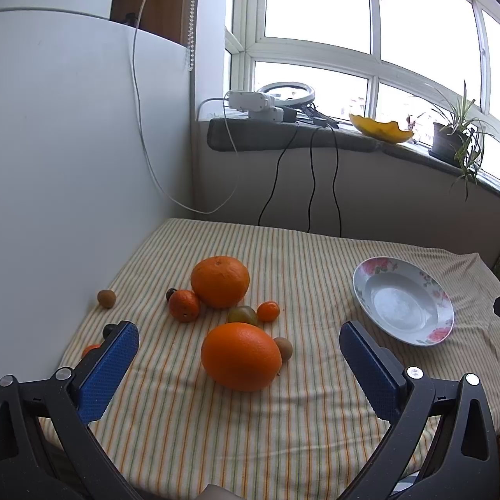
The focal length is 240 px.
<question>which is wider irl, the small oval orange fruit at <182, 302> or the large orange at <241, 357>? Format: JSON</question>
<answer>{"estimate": "large orange"}</answer>
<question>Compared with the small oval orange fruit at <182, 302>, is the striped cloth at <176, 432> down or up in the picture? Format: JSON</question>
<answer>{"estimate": "down"}</answer>
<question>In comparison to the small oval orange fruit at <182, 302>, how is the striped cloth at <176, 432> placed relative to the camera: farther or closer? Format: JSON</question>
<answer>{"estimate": "closer"}</answer>
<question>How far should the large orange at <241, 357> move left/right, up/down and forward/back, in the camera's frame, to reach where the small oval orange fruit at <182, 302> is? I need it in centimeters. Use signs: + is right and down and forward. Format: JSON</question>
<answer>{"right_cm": -7, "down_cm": -3, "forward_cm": 8}</answer>
